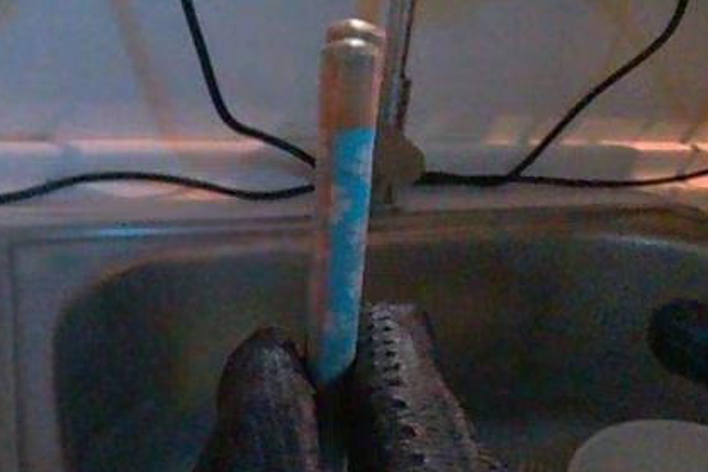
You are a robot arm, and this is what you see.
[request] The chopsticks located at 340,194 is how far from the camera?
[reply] Around 82 millimetres.
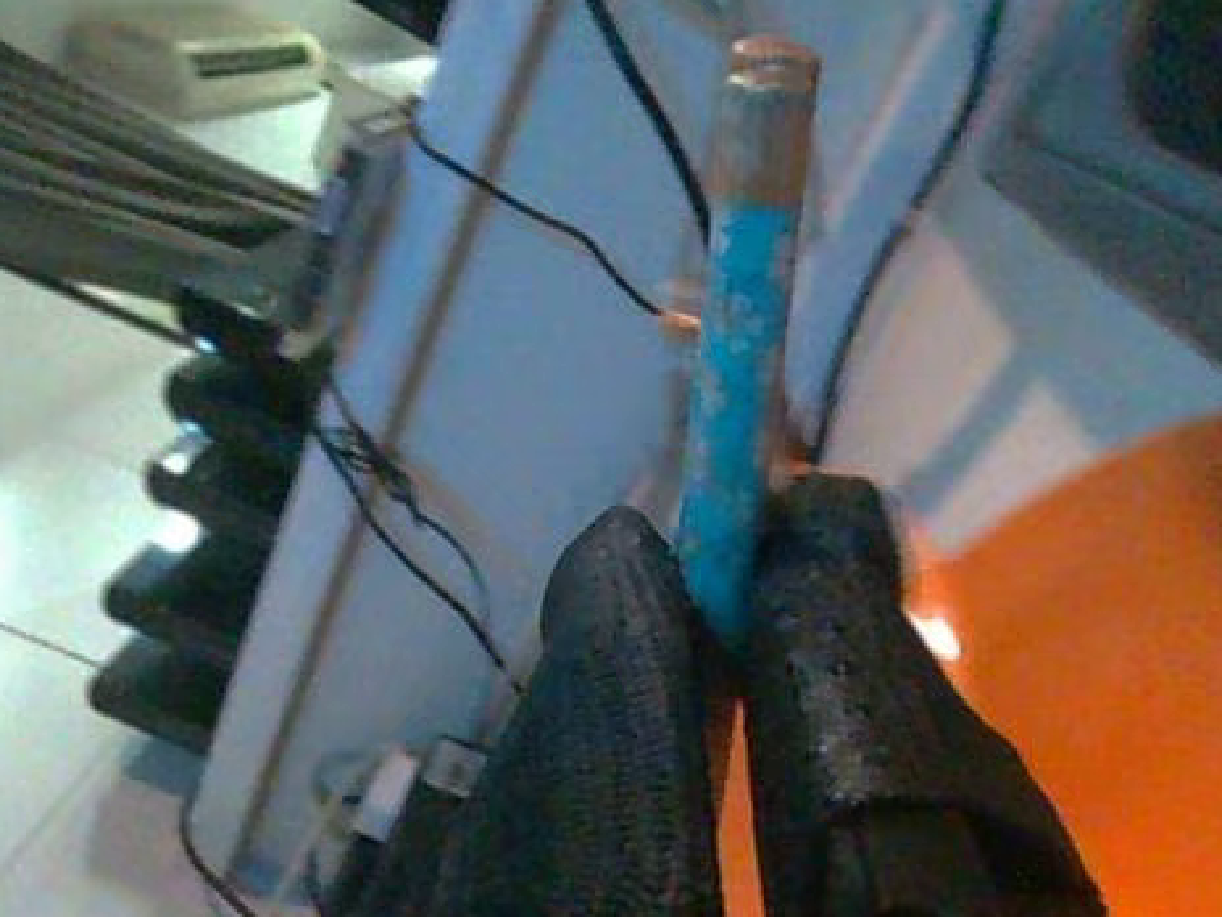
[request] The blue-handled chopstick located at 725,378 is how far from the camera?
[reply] Around 87 millimetres.
